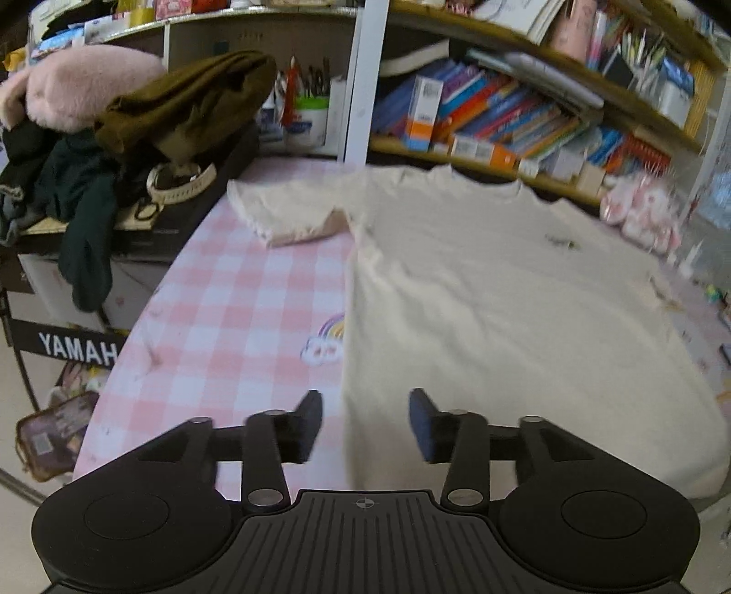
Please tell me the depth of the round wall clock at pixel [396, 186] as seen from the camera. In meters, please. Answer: Not in this picture
Please verify whether the lens is less than 0.63 m from the surface at [368, 319]. (Y/N) Answer: Y
Where in the image do you see a cream T-shirt, and how far from the camera (in meters)? Answer: [494, 292], 0.351 m
